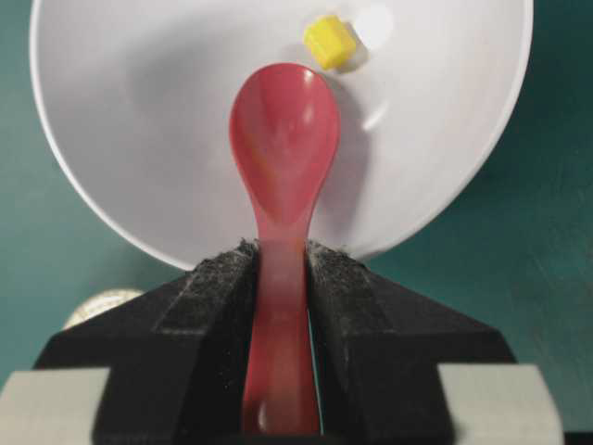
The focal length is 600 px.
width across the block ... 0.5 inches
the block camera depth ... 8.0 inches
